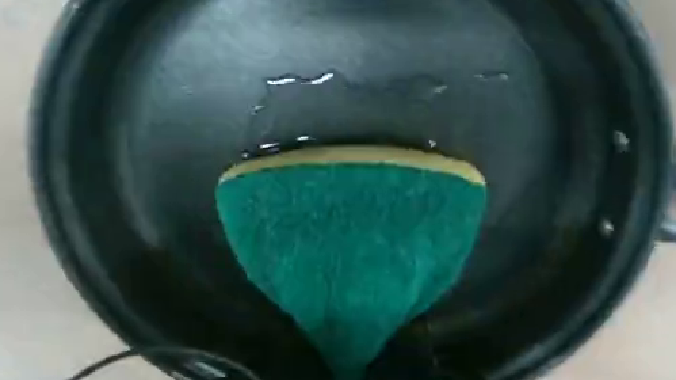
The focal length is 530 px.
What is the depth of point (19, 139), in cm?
15.8
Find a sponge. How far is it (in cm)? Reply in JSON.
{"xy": [352, 235], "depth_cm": 12.8}
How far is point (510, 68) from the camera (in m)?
0.15
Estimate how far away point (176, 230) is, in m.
0.17
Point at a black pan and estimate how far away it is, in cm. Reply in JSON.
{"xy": [340, 3], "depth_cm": 13.8}
